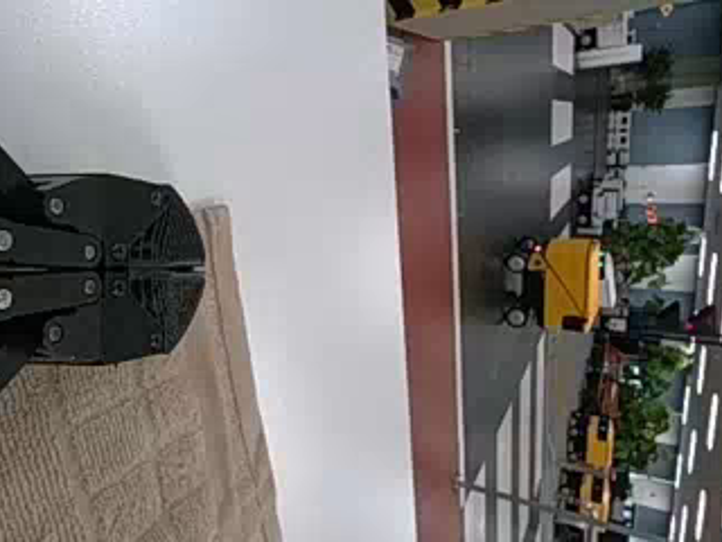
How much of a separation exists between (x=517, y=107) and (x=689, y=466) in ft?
37.281

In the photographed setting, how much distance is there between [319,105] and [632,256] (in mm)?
9154

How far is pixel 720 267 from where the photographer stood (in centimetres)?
976.5

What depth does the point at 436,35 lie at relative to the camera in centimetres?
235.9

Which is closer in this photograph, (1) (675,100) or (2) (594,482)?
(2) (594,482)

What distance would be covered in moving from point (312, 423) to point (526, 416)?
18.702ft

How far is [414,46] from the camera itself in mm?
2345

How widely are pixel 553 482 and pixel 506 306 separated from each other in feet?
14.885

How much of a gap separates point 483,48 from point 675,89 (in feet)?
37.390

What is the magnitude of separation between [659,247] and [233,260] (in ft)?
31.116

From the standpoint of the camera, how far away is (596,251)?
12.989 feet

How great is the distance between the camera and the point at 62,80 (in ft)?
0.564

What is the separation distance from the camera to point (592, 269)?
3.937m

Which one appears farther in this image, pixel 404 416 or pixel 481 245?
pixel 481 245

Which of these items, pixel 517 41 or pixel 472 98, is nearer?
pixel 472 98

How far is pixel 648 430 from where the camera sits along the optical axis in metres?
9.641

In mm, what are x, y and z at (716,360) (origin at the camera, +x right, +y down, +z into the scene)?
(7051, 1772, 9514)

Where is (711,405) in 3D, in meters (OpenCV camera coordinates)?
(7.020, 2.691, 9.596)

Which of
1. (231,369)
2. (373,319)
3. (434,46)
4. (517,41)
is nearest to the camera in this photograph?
(231,369)

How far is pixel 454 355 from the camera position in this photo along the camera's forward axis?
323.4cm

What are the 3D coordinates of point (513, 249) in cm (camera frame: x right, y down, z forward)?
(141.0, -19.8, 450.8)

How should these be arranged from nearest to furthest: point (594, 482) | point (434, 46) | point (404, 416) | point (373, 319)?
point (373, 319) → point (404, 416) → point (434, 46) → point (594, 482)

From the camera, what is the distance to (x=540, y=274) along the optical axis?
4182mm
